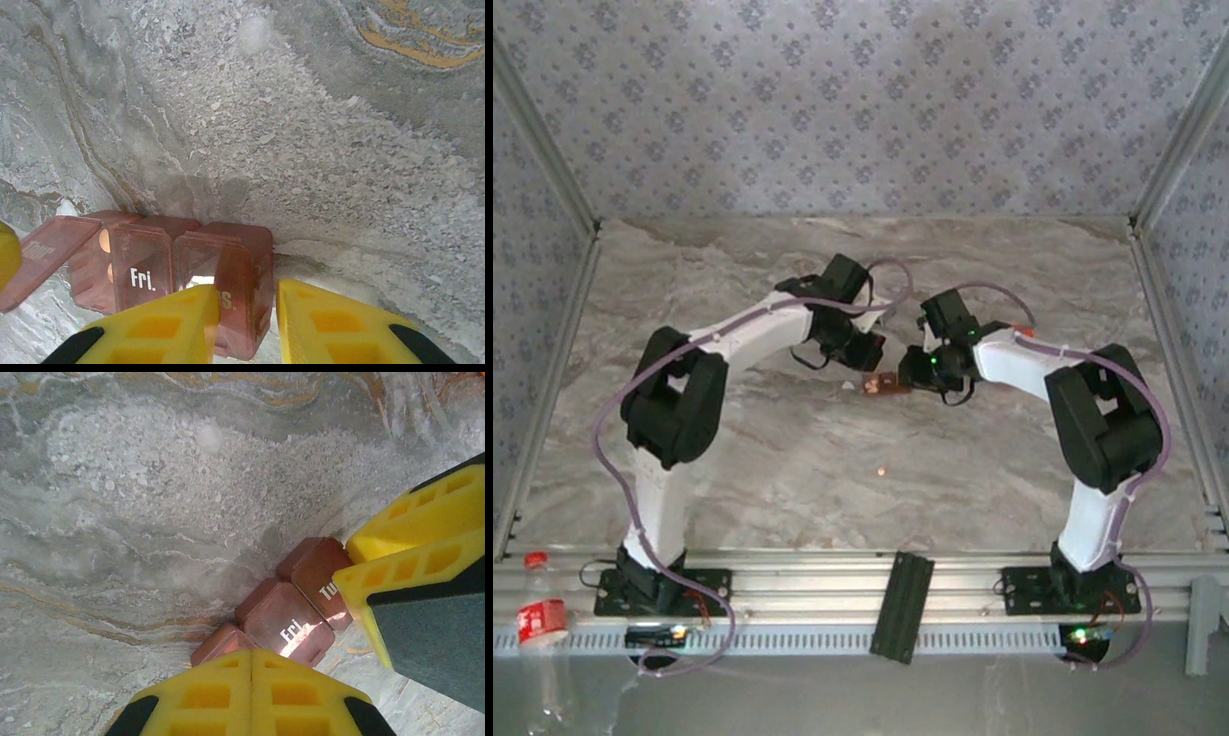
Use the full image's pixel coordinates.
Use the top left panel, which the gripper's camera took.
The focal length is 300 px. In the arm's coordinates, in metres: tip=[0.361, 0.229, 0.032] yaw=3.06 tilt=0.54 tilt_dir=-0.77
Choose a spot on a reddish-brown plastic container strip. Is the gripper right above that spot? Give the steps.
Reddish-brown plastic container strip: at (144, 265)
Spot straight below the gripper: (247, 294)
Offset right in the picture ≈ -0.037 m
Offset up in the picture ≈ 0.006 m
Picture right, in the arm's axes = (cos(yaw), sin(yaw)) = (cos(3.06), sin(3.06)) = (-0.997, 0.082)
Picture up, in the arm's axes = (-sin(yaw), cos(yaw)) = (-0.082, -0.997)
Move = offset right × picture right + offset up × picture up = -0.037 × (-0.997, 0.082) + 0.006 × (-0.082, -0.997) = (0.036, -0.009) m
New position = tip + move = (0.361, 0.229) + (0.036, -0.009) = (0.397, 0.220) m
Distance to move = √(0.036² + (-0.009)²) = 0.037 m
Lined up (within 0.02 m)? 0.037 ≥ 0.02, so no
